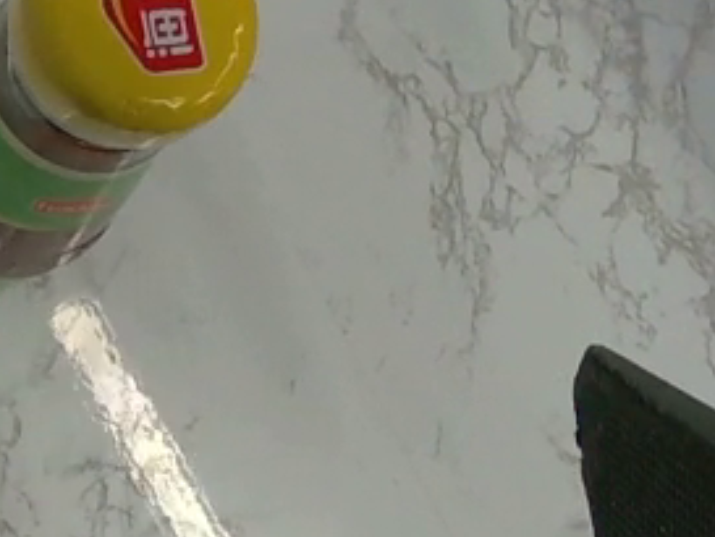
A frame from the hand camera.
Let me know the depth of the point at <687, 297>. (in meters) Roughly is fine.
0.44m
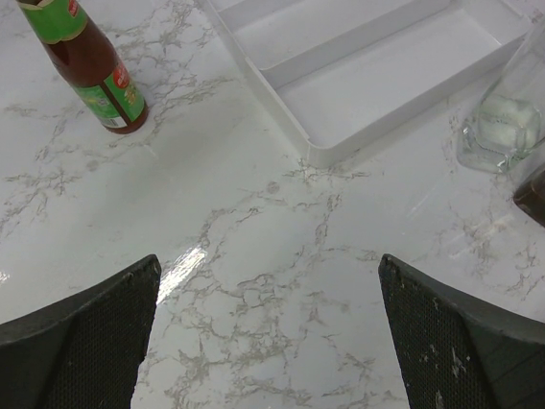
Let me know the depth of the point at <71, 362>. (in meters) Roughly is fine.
0.08m
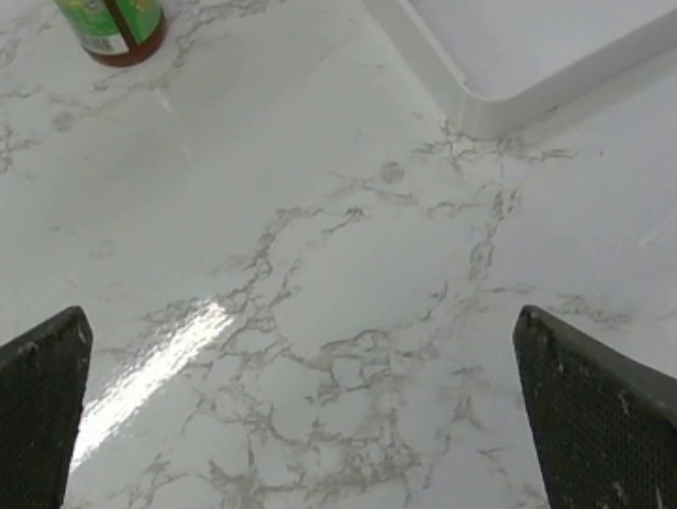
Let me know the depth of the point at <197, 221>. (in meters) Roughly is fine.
0.39m
